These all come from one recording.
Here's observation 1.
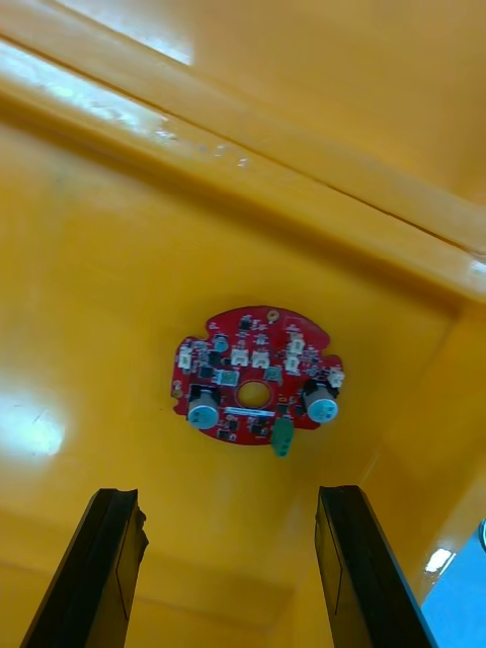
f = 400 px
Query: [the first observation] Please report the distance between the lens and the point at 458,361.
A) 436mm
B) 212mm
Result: B
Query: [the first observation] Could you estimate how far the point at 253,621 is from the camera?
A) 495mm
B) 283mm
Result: B
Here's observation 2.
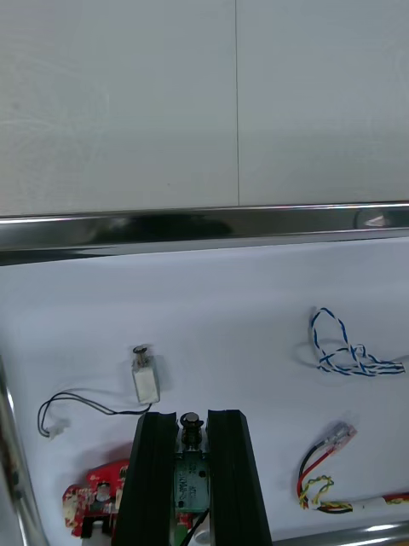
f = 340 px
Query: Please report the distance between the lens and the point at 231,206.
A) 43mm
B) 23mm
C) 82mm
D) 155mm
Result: D
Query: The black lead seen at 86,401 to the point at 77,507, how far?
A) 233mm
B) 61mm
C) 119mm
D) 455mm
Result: B
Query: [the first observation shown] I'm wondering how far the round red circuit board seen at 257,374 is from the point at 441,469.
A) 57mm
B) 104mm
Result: B
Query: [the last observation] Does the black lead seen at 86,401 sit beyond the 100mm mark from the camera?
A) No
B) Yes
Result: B
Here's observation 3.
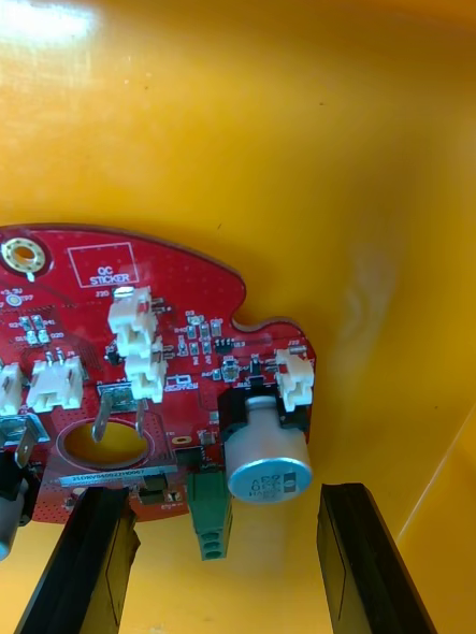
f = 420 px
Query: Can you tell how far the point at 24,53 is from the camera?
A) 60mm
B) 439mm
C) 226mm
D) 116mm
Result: A
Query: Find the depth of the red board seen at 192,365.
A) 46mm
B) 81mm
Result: B
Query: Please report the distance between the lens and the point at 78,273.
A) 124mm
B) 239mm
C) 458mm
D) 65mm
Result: D
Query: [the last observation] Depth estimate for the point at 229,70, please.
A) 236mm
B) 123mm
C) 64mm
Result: C
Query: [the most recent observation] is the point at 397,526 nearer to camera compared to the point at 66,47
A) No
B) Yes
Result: A
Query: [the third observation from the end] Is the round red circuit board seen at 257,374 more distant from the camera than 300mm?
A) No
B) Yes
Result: A
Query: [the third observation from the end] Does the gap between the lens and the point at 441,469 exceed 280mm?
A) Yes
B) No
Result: B
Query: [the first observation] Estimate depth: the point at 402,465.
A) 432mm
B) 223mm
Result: B
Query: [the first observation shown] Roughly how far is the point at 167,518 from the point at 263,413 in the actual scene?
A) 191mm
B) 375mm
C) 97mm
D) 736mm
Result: C
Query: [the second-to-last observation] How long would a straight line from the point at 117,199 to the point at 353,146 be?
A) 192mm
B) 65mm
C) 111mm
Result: C
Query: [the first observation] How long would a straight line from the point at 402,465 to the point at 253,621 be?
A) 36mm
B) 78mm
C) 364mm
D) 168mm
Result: D
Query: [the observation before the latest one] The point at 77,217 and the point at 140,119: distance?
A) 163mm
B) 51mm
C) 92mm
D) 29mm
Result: B
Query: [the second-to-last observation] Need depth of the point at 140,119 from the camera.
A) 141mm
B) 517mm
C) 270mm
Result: A
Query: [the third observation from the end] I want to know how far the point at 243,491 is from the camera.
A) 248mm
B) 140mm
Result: A
